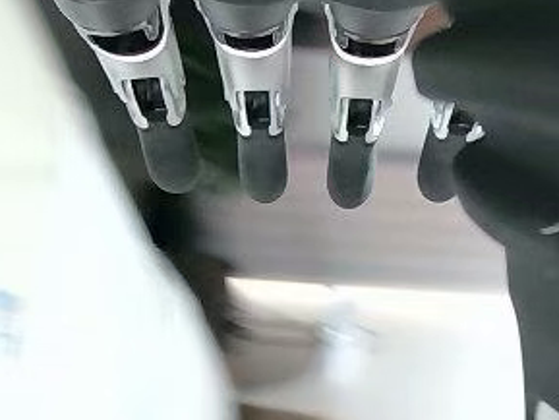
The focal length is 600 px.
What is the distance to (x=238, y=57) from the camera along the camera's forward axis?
151 millimetres

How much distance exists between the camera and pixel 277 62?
15.8 centimetres

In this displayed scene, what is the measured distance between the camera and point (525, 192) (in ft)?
0.202

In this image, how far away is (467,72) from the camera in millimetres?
62

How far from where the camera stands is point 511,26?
0.057m

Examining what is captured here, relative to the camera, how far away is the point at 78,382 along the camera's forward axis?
78.7 cm

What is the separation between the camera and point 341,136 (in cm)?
17.5

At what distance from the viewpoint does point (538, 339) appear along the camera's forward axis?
0.063m

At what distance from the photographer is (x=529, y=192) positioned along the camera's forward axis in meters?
0.061
